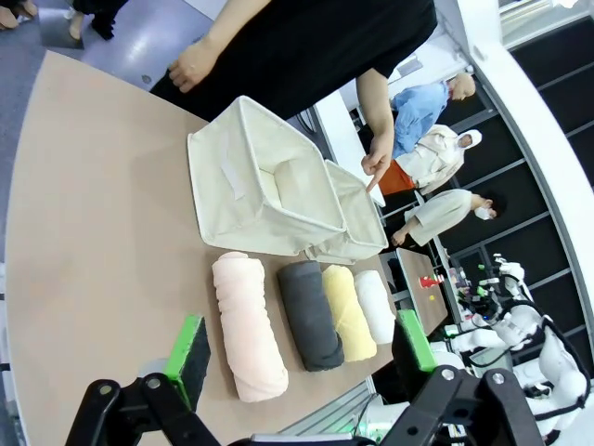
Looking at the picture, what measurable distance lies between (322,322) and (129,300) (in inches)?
13.42

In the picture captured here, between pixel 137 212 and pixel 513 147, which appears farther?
pixel 513 147

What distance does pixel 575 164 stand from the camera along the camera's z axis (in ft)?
9.71

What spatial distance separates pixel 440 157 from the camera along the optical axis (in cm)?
293.3

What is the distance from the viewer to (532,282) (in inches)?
132.75

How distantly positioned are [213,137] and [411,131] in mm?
1769

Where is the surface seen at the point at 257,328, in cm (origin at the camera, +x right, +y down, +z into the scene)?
(-5.1, 13.5, 44.0)

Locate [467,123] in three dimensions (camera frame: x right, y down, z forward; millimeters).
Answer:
(2263, -1389, 3905)

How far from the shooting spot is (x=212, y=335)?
0.45 metres

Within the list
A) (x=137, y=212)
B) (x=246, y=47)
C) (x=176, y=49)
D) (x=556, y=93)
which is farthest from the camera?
(x=556, y=93)

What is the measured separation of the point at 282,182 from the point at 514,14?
4.50 metres

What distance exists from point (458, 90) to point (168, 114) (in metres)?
2.12

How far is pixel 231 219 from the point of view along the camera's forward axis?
1.670 ft

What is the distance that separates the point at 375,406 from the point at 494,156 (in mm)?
3832

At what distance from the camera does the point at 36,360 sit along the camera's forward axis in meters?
0.24

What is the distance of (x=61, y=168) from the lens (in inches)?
13.40

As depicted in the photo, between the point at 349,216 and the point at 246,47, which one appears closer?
the point at 246,47

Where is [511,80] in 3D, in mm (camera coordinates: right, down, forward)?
(2778, -1902, 3409)

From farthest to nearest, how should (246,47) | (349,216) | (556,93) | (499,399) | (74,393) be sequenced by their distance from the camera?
(556,93) > (349,216) > (246,47) > (74,393) > (499,399)

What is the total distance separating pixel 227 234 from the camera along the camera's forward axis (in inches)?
20.66

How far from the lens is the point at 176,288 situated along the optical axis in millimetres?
432

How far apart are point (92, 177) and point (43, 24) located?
168.0cm

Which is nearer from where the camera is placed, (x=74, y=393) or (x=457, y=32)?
(x=74, y=393)
